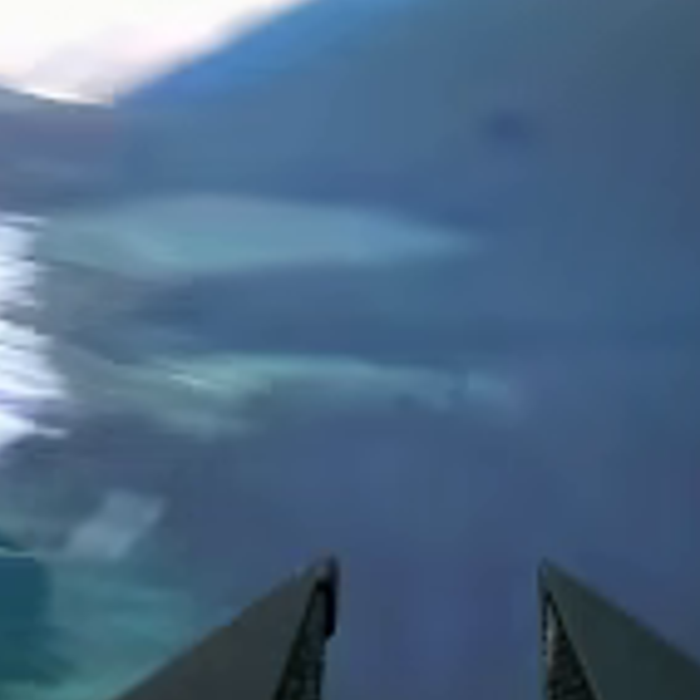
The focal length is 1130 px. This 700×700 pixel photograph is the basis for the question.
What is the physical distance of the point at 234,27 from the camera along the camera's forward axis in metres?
0.699

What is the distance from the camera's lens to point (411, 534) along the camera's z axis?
1.817 feet

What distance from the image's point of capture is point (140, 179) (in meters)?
0.676

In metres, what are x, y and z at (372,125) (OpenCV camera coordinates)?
(0.013, -0.127, 0.656)

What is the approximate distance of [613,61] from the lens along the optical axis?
63.4 cm

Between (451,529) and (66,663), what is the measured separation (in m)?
0.209

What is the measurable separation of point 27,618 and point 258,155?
29.0 cm

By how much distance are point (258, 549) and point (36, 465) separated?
139 mm

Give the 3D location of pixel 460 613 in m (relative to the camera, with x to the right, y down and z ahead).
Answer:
(0.053, 0.127, 0.533)

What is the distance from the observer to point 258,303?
0.627 meters

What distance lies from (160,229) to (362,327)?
14.0 centimetres

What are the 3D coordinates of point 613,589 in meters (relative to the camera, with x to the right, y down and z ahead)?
(0.123, 0.112, 0.520)

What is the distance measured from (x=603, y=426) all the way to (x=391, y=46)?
0.262 meters

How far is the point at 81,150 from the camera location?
27.16 inches

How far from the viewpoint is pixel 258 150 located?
26.25 inches

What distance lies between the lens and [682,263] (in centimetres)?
57.8

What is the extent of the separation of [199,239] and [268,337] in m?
0.078

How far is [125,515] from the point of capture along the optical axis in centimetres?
59.4
